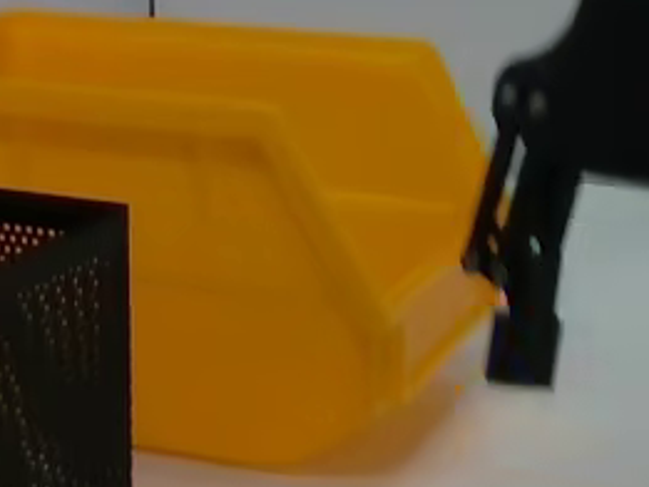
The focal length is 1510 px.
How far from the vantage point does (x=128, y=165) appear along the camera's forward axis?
461 mm

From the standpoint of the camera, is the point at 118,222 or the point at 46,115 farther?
the point at 46,115

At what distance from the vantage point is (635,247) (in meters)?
0.72

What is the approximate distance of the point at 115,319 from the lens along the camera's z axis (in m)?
0.37

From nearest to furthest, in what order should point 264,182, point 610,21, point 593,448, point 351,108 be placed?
point 610,21, point 264,182, point 593,448, point 351,108

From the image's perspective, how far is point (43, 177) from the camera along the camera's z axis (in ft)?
1.56

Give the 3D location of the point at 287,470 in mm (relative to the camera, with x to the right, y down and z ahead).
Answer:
(-11, 71, 486)

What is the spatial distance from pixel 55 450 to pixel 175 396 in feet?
0.43

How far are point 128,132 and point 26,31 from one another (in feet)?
0.56

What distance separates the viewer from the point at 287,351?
0.46 metres

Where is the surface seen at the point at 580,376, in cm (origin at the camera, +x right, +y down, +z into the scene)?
(9.5, 5.0, 56.4)

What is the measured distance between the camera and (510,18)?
0.86 meters

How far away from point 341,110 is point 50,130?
133 mm

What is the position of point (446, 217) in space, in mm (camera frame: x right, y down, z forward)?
(45, -9, 556)

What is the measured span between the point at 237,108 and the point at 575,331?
0.23 metres

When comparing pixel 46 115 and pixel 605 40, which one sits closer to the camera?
pixel 605 40

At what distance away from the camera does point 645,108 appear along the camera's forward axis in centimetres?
35.3

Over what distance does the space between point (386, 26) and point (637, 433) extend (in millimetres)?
424

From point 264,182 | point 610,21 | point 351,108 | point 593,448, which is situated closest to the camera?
point 610,21

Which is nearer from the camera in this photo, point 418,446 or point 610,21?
point 610,21

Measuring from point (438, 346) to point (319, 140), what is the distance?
11.4 centimetres

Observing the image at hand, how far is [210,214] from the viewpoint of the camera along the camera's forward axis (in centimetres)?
45.5

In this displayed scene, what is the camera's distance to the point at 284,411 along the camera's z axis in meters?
0.47
